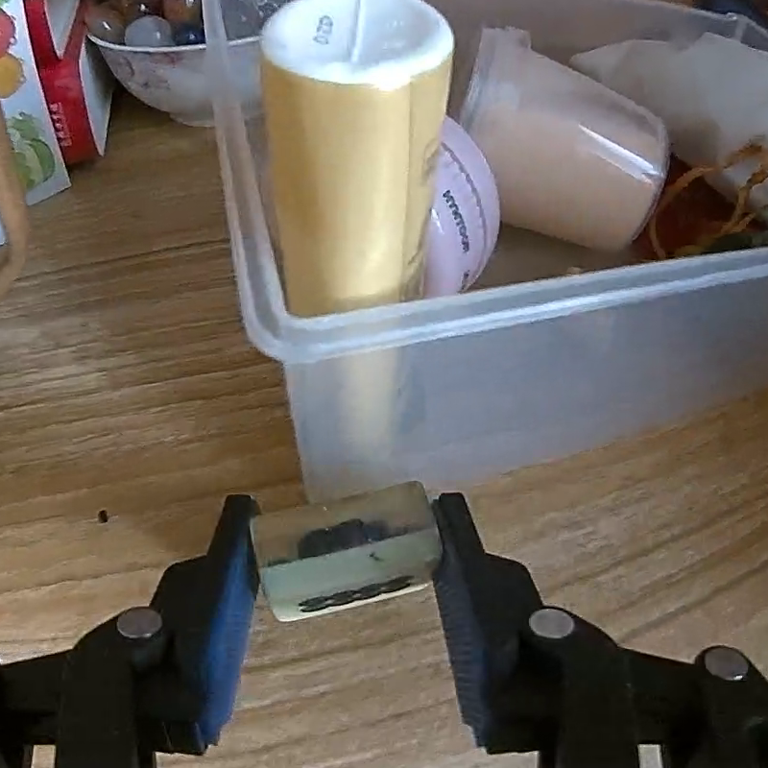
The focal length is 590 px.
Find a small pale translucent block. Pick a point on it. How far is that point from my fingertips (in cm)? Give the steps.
Where the fingertips would meet: pixel (346, 520), depth ≈ 13.1 cm
Small pale translucent block: pixel (347, 555), depth ≈ 9.9 cm
Forward = object depth - fingertip depth = 9.9 - 13.1 = -3.2 cm
Right of the fingertips ≈ 0.0 cm
Down from the fingertips ≈ -0.2 cm
Distance = √(forward² + right² + down²) = √((-3.2)² + 0.0² + (-0.2)²) = 3.2 cm
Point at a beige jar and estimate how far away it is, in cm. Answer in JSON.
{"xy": [570, 156], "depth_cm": 15.4}
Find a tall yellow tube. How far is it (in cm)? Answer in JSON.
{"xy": [354, 166], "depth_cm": 7.2}
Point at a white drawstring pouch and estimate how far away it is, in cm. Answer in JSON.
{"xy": [733, 128], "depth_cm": 15.3}
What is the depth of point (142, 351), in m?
0.168
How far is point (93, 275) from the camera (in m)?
0.187
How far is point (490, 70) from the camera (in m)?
0.147
